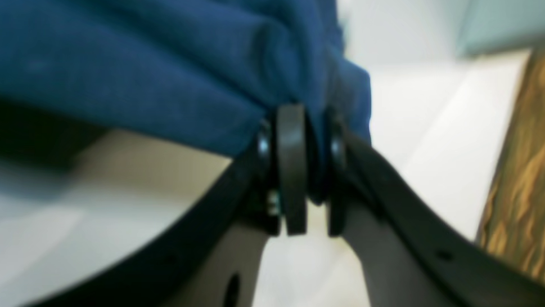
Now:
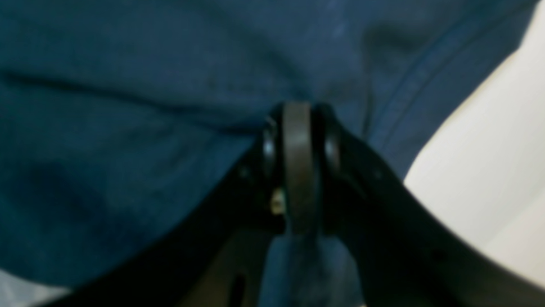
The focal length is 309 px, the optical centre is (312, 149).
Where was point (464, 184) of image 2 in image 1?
[299, 243]
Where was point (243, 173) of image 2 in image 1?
on the gripper
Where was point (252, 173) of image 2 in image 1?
on the gripper
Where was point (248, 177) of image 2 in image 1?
on the gripper
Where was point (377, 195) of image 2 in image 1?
on the gripper
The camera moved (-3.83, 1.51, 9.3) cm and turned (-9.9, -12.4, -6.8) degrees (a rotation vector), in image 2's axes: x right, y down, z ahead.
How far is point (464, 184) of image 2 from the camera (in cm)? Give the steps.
In image 1: (299, 243)
Lens distortion: small
With the camera's turn undone = (299, 243) rotated by (9.9, 12.4, 6.8) degrees = (358, 189)
Parallax in x = 358 - 464 = -106 px
Pixels from centre = 358 - 312 = 46 px
Depth = (focal length · move right - pixels from centre · move ahead) / parallax = (309 · (-3.83) - 46 · 9.3) / (-106) = (-1183.47 - 427.8) / (-106) = -1611.27 / (-106) = 15.2 cm
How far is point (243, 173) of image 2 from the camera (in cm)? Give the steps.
In image 1: it moves with the camera, so can't triangulate
Depth by eye ≈ 8.2 cm
